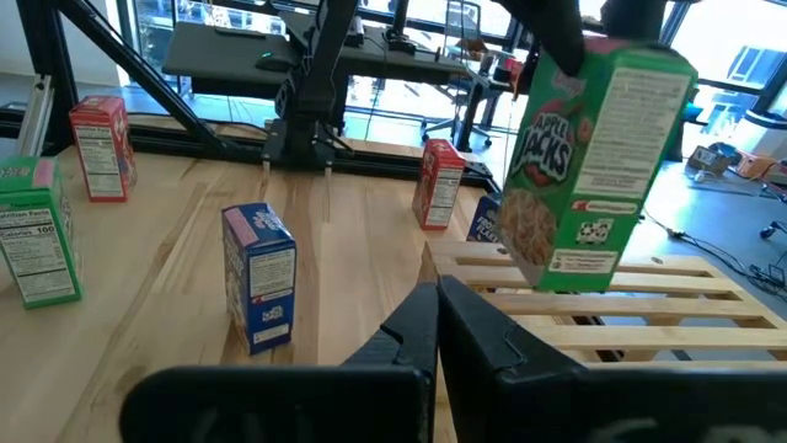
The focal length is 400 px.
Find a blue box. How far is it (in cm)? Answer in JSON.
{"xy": [261, 262], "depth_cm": 32.5}
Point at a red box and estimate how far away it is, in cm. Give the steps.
Location: (100, 118)
Endpoints: (95, 96), (111, 201)
Size in pixels = sqrt((111 - 95)^2 + (201 - 96)^2) = 106 px
Physical size: about 13.3 cm
Distance from the camera = focal length * physical size / size in pixels = 400 * 13.3 / 106 = 50.2 cm
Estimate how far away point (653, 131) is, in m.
0.177
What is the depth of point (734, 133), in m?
4.430
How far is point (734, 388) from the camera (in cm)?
3.5
